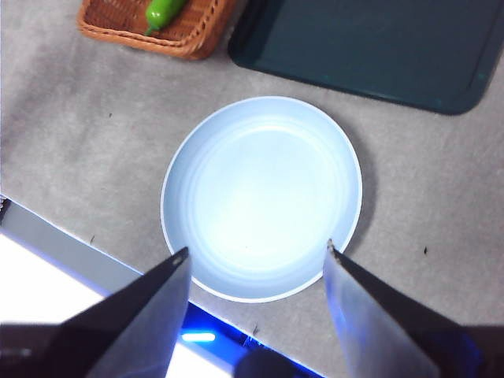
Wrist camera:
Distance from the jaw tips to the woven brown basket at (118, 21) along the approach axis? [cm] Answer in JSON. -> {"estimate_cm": 39.3}
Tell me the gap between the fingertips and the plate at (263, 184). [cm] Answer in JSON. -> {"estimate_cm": 22.4}
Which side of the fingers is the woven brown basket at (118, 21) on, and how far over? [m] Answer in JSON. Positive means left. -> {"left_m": 0.179}
